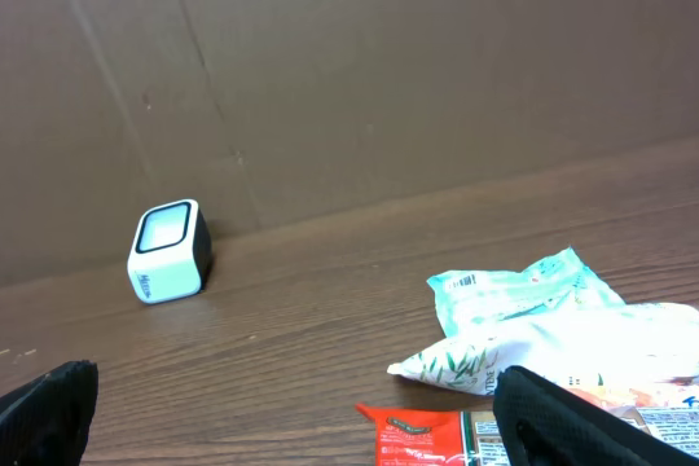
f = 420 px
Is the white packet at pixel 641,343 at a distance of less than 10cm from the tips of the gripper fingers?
No
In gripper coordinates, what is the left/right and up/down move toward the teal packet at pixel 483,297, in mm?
The gripper should go 150mm to the right and 118mm down.
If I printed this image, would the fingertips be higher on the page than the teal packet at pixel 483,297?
No.
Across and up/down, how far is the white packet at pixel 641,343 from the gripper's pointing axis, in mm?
It's 214mm to the right and 100mm down.
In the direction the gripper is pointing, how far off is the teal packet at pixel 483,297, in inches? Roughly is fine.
Approximately 8in.
